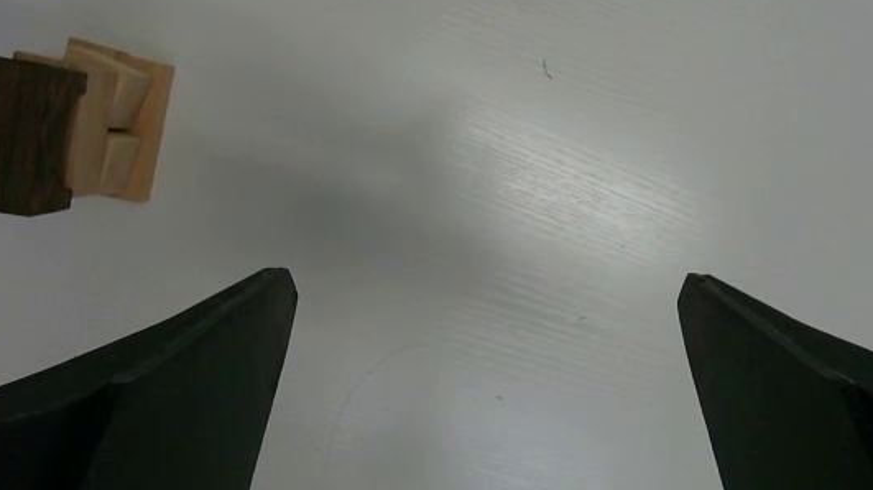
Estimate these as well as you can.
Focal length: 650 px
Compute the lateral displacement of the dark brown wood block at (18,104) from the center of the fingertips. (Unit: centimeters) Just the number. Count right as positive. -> -17.7
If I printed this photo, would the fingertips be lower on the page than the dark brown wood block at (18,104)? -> yes
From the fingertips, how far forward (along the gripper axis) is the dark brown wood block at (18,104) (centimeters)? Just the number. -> 10.6
